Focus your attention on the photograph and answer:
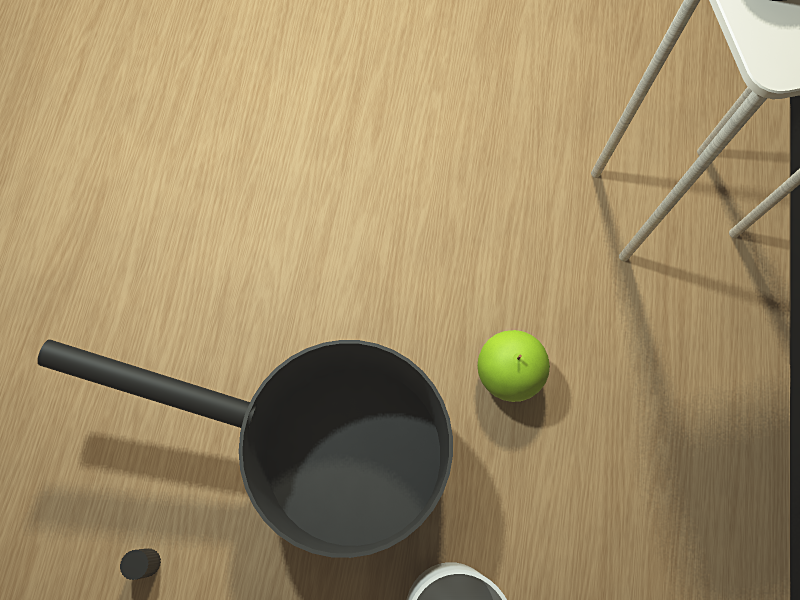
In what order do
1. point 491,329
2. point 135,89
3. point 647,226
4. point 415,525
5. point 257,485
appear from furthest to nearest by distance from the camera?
point 135,89
point 491,329
point 647,226
point 257,485
point 415,525

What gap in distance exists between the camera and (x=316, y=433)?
25.44 inches

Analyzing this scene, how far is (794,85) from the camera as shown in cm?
41.4

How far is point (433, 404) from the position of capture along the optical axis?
60.2 cm

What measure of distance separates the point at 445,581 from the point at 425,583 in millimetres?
94

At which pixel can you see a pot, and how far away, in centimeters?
(317, 439), 64.4 centimeters

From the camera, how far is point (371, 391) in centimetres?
65.8

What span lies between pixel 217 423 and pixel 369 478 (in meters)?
0.152

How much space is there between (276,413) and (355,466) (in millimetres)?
87

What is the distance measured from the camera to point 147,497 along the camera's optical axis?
2.079ft

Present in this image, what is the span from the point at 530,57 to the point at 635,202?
0.661 feet

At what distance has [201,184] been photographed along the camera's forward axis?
28.65 inches

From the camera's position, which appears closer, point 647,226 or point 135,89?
point 647,226

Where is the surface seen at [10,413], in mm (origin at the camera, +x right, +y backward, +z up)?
(-366, -657, -107)

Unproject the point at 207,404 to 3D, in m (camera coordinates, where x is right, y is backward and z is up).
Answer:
(-0.154, -0.558, -0.083)

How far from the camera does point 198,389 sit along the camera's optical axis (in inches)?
22.15

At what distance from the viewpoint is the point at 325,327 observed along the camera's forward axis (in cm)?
68.1

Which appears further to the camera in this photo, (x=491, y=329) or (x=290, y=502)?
(x=491, y=329)
